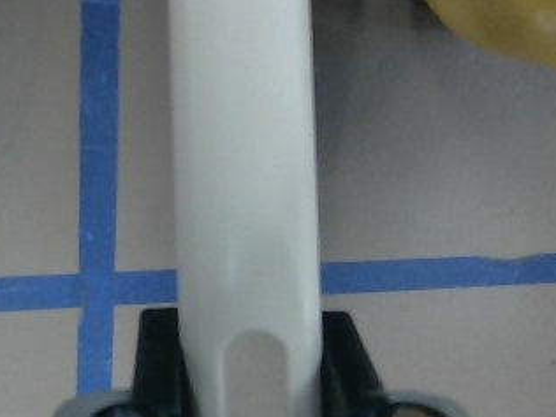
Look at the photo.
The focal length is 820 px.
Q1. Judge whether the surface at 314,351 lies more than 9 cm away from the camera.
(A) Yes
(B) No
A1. A

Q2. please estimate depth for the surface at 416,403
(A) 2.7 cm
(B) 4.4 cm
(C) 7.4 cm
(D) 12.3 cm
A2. D

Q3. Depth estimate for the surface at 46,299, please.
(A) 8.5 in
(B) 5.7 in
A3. A

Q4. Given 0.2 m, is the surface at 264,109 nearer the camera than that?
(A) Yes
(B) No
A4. A

